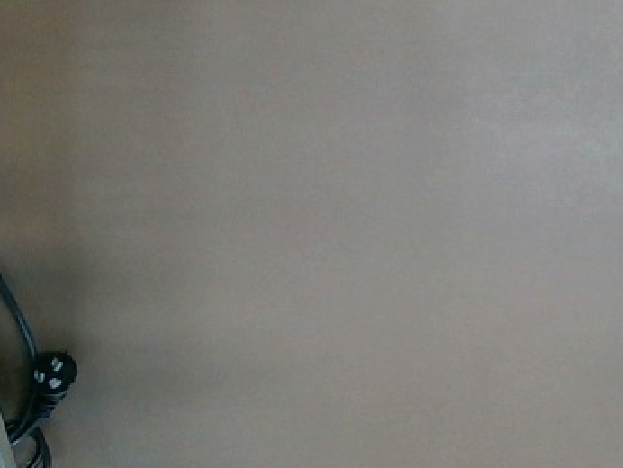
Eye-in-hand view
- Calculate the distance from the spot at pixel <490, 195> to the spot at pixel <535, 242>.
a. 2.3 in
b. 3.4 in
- a
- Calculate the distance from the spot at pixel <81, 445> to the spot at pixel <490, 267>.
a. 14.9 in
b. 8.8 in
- a
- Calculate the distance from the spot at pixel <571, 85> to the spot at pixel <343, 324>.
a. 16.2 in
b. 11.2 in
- b
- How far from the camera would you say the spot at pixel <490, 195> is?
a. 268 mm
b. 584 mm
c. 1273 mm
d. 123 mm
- b
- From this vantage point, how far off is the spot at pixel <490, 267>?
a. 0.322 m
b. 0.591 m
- b
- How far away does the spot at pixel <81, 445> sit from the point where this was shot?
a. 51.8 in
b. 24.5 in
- b
